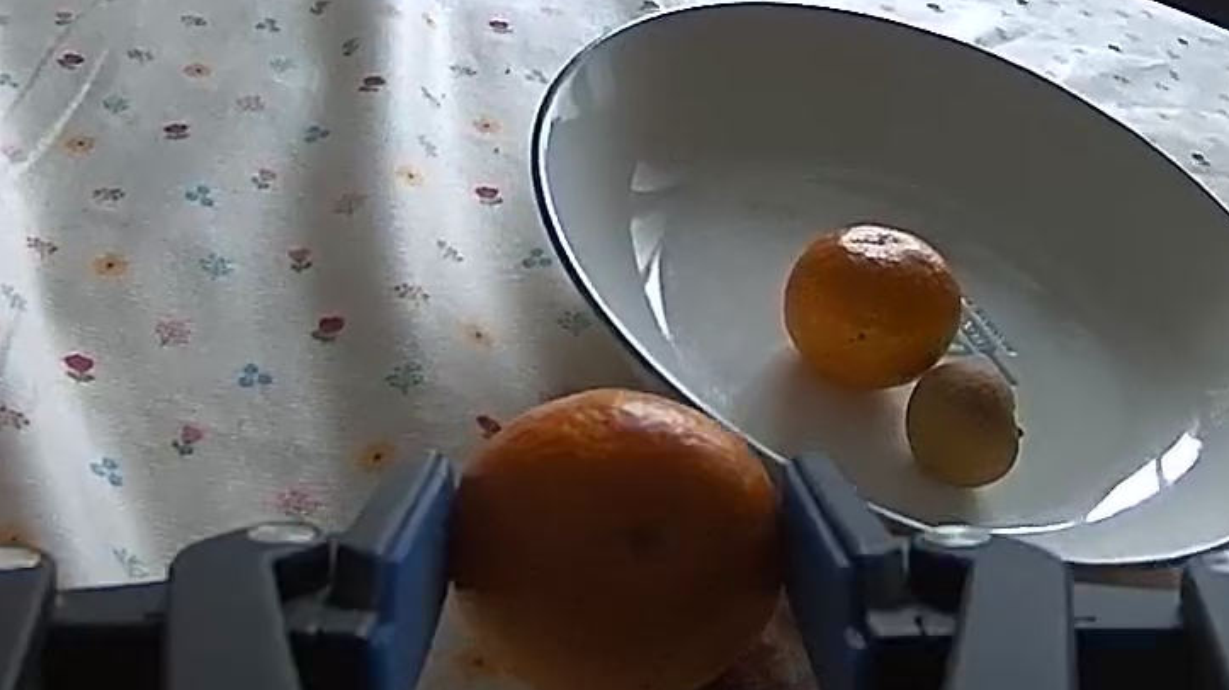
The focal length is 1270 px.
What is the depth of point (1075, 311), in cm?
33.5
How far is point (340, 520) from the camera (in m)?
0.23
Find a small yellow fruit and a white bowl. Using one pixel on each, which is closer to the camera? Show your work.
Small yellow fruit: pixel (964, 437), depth ≈ 26.2 cm
White bowl: pixel (709, 138), depth ≈ 33.8 cm
Comparison: 26.2 < 33.8
Closer to the camera: small yellow fruit
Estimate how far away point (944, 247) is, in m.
0.35
